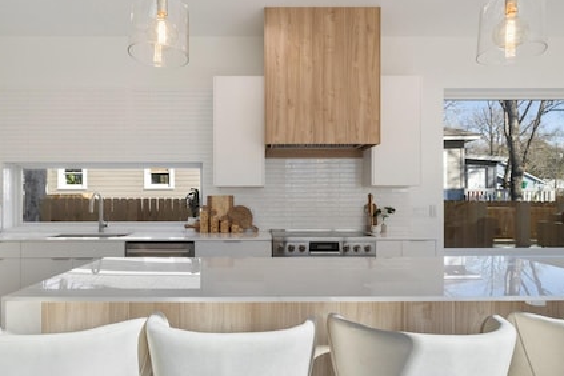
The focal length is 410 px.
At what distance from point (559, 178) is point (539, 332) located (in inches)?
148

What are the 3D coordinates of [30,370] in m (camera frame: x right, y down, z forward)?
(-0.67, 0.49, 1.04)

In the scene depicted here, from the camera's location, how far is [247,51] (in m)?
4.03

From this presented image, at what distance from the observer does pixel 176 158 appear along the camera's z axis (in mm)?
3973

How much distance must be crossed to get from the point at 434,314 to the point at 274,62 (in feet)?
8.17

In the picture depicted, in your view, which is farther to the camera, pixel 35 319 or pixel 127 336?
pixel 35 319

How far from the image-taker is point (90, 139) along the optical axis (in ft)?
12.9

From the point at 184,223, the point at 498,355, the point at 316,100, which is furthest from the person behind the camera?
the point at 184,223

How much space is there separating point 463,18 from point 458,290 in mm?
3026

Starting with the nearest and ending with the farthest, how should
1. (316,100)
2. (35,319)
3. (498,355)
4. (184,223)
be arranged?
(498,355)
(35,319)
(316,100)
(184,223)

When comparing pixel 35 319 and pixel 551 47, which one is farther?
pixel 551 47

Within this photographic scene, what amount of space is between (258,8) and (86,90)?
1859 mm

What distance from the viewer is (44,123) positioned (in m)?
3.90

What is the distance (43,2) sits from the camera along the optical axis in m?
3.22

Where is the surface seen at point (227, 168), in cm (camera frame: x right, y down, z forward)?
(-49, -17, 361)

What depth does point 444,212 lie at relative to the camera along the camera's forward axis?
423cm

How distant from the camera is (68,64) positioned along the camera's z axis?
3.92 m

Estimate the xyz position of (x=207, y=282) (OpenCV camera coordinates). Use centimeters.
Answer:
(-30, 37, 158)

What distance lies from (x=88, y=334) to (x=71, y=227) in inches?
131

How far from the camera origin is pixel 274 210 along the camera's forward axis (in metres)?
4.00

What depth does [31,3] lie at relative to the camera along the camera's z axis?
10.6 feet

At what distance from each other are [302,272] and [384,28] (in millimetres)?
2963

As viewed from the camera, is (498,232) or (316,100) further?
(498,232)
